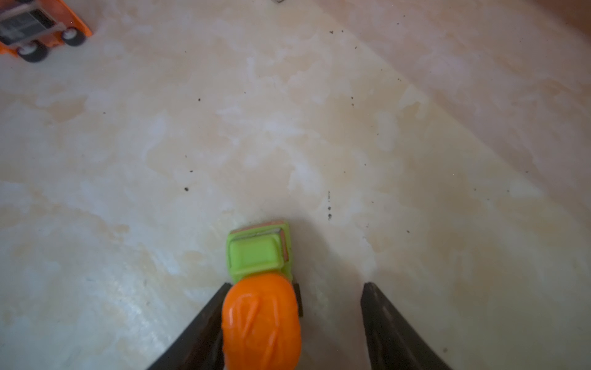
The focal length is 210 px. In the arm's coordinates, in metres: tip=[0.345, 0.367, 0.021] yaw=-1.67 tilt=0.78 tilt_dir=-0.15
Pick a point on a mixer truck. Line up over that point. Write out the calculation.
Mixer truck: at (262, 288)
Going straight down, the gripper lands at: (295, 294)
Error right in the image ~ -0.013 m
Error up in the image ~ 0.007 m
Image right, in the arm's axes = (cos(yaw), sin(yaw)) = (cos(-1.67), sin(-1.67)) = (-0.099, -0.995)
Image up, in the arm's axes = (-sin(yaw), cos(yaw)) = (0.995, -0.099)
Move = error right * image right + error up * image up = -0.013 * (-0.099, -0.995) + 0.007 * (0.995, -0.099) = (0.008, 0.012) m
New position = tip + move = (0.345, 0.367) + (0.008, 0.012) = (0.353, 0.379) m
Length of the move = sqrt(0.008**2 + 0.012**2) = 0.014 m
Lined up to begin with (within 0.02 m)? 0.014 < 0.02, so yes
